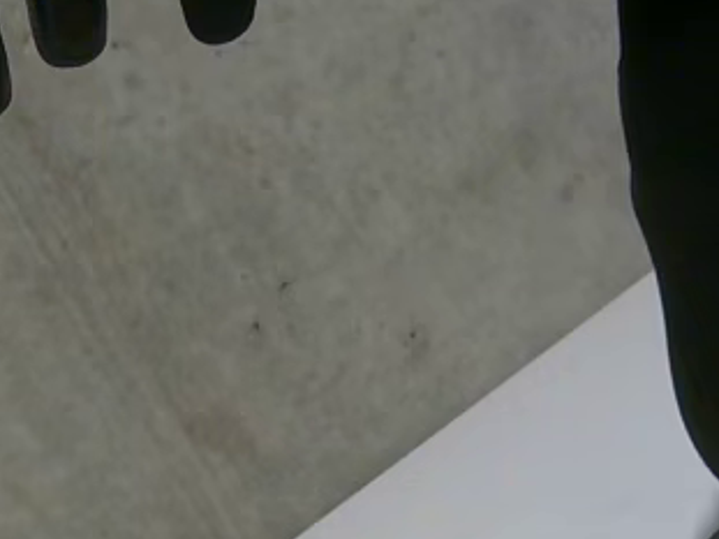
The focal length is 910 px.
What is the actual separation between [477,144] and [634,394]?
265 millimetres

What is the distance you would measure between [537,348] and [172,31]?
1.308ft

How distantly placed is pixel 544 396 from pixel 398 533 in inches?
6.78

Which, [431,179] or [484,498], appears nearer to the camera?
[484,498]

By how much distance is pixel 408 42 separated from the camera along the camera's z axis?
30.65 inches

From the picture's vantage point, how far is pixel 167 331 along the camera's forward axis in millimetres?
651

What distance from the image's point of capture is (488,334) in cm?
78.3

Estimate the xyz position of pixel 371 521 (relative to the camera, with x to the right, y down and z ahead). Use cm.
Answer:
(0.8, 18.0, 63.9)

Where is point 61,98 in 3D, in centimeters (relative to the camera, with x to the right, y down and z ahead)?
(-21.0, -12.0, 63.6)

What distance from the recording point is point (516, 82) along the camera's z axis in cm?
82.5

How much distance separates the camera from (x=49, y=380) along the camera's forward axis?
0.61 m

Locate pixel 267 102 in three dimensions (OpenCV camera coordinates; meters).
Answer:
(-0.073, -0.126, 0.712)

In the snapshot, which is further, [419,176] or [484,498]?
[419,176]

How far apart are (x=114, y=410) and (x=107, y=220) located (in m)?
0.14

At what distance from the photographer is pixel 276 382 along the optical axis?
687mm

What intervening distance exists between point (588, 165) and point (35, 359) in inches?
20.20

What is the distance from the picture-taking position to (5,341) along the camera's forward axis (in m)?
0.60

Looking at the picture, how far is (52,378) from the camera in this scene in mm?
607

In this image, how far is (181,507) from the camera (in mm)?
639

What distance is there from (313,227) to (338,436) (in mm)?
164
